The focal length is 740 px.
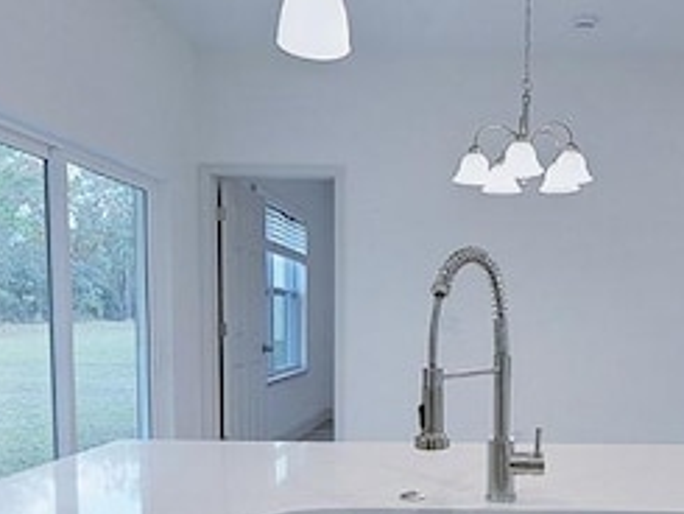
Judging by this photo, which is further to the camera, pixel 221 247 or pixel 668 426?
pixel 221 247

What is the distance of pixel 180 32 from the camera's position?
4538 mm

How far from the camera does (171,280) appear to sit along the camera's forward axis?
4.36 metres

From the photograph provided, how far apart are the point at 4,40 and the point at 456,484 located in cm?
245

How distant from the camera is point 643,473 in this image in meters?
1.36

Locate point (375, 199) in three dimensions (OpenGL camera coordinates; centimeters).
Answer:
(25, 32, -458)

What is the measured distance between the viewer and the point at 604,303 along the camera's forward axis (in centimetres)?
428

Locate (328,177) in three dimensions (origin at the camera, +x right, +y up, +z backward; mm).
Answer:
(-32, 451, -4689)

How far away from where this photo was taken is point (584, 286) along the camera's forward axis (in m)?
4.30

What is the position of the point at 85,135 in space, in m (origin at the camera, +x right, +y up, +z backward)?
(-1.03, 0.48, -3.54)

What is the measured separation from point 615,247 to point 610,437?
3.84 feet

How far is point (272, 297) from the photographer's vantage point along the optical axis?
245 inches

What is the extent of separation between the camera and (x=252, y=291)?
535cm

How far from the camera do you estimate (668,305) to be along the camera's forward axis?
420 centimetres

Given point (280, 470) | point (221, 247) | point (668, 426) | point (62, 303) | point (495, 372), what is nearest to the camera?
point (495, 372)

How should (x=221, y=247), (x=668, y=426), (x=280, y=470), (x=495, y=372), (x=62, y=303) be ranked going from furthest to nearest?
(x=221, y=247)
(x=668, y=426)
(x=62, y=303)
(x=280, y=470)
(x=495, y=372)

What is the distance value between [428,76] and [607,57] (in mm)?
1065

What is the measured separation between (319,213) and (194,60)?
131 inches

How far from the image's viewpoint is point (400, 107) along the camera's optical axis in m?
4.59

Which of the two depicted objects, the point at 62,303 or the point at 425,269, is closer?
the point at 62,303

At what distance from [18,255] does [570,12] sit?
2748 mm

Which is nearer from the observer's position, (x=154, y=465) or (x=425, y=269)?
(x=154, y=465)

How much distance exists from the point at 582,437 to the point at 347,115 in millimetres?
2409
